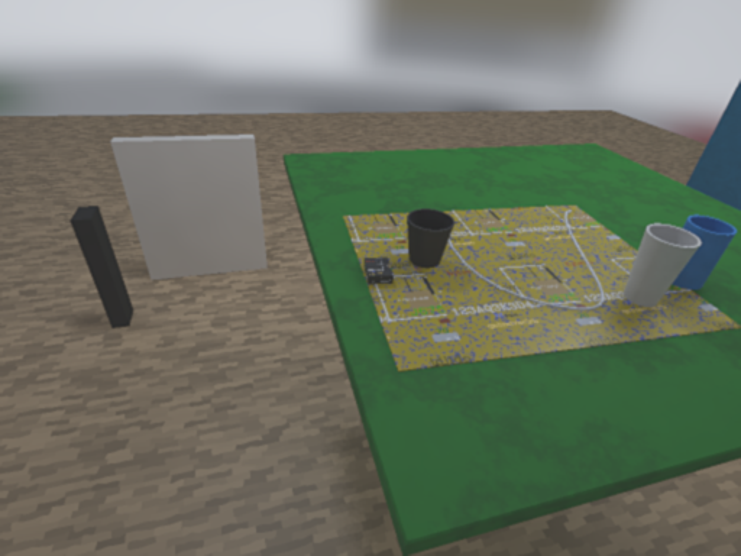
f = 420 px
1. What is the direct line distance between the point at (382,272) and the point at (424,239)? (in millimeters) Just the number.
86
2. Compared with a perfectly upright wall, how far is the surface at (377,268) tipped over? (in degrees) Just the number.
88
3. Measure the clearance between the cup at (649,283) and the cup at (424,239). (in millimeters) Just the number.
279
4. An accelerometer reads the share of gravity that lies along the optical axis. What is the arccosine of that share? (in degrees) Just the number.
55
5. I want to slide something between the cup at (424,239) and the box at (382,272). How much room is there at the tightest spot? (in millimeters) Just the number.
40
